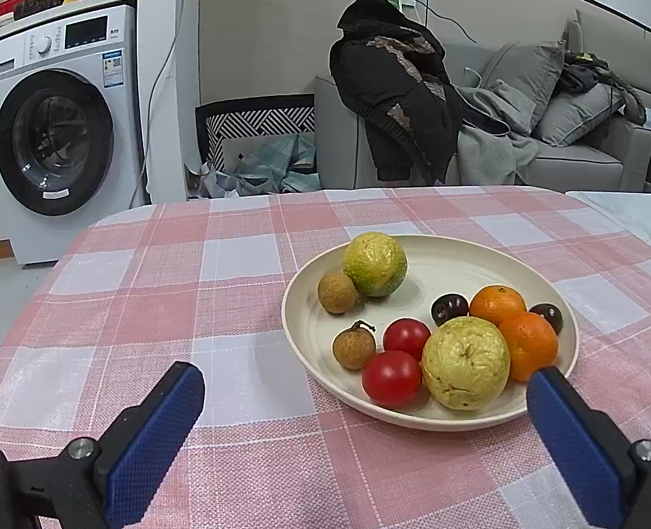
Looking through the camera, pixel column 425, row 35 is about 3.5 feet away.
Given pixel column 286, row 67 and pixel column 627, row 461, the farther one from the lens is pixel column 286, row 67.
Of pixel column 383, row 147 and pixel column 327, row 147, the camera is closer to pixel column 383, row 147.
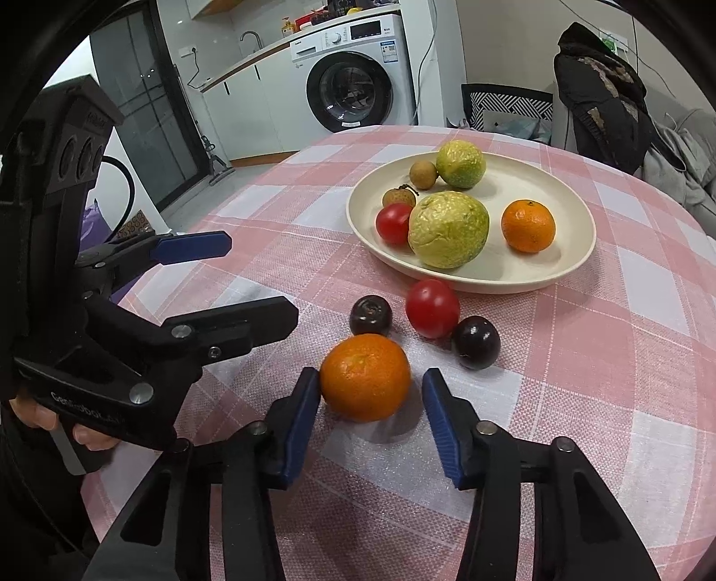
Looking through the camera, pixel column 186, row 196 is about 5.1 feet away.
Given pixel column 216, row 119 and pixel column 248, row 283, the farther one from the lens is pixel column 216, row 119.
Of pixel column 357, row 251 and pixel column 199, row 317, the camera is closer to pixel column 199, row 317.
